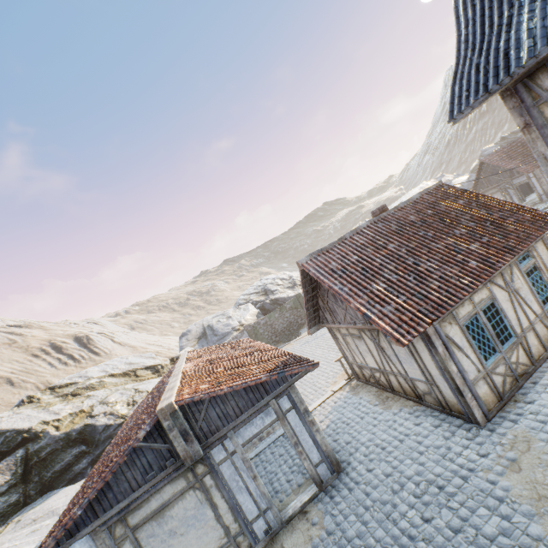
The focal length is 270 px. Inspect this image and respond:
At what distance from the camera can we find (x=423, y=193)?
11.5m

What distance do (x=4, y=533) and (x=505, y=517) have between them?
1888cm

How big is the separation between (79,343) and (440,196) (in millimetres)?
53229

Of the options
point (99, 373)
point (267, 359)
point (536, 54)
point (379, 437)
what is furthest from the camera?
point (99, 373)

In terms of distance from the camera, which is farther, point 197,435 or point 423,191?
point 423,191

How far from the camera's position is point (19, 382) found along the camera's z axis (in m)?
34.8

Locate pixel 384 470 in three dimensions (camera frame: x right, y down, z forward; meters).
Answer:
(2.97, 5.30, 7.39)

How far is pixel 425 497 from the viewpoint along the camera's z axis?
6.16 m

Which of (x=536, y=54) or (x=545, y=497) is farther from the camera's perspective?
(x=545, y=497)

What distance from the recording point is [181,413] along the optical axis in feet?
23.5

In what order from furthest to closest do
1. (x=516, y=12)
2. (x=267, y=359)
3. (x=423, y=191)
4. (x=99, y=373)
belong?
(x=99, y=373) → (x=423, y=191) → (x=267, y=359) → (x=516, y=12)

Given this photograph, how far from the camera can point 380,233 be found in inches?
396

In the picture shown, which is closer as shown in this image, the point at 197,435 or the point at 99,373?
the point at 197,435

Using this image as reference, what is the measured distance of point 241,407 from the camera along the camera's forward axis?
760 cm

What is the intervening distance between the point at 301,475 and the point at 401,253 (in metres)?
7.94

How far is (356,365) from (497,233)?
705 cm

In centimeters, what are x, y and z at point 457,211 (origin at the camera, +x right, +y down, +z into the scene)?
(692, -237, 1032)

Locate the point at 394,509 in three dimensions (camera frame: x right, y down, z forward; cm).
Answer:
(277, 541, 630)

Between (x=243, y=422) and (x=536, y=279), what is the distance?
9770mm

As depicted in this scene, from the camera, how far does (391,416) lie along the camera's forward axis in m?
9.16

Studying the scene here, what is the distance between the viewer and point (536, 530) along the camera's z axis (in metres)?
4.70

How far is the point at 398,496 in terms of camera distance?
653 cm

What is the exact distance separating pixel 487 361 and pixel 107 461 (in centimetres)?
1130
